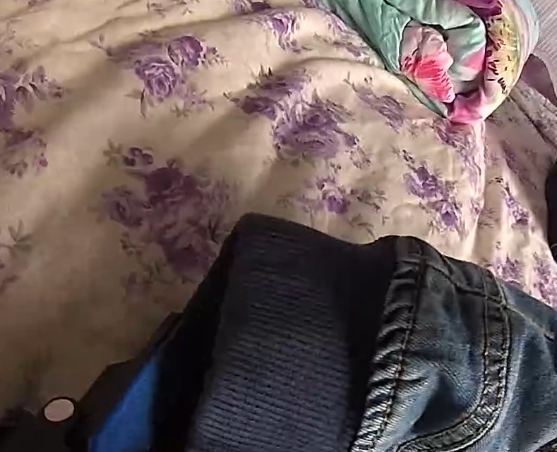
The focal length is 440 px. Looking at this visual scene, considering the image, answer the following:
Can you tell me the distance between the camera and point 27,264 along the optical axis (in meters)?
0.104

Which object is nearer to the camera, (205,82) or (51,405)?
(51,405)

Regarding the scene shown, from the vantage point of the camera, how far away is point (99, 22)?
165 mm

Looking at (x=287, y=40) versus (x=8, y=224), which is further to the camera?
(x=287, y=40)

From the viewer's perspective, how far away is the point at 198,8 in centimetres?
20.8

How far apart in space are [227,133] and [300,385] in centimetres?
11.2

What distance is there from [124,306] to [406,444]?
8.4 cm

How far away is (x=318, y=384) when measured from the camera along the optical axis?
9.5cm

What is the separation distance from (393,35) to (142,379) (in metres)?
0.299

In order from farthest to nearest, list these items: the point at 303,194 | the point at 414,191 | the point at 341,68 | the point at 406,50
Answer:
the point at 406,50 > the point at 341,68 > the point at 414,191 > the point at 303,194

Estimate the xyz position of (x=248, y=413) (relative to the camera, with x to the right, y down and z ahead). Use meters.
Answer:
(-0.008, 0.042, 0.091)

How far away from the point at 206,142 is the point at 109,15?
0.260 ft

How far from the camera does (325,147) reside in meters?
0.203

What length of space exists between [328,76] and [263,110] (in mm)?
72

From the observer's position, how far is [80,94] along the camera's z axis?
143mm

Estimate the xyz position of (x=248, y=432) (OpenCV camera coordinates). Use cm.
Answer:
(-0.8, 4.6, 9.0)

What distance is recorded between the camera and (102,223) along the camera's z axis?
125 millimetres

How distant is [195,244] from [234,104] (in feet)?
0.249

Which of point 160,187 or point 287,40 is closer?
point 160,187

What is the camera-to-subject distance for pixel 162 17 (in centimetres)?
19.0

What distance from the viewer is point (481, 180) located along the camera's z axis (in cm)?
32.0

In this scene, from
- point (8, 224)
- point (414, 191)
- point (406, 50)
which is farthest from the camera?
point (406, 50)

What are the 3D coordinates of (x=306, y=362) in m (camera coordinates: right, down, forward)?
(0.005, 0.032, 0.097)
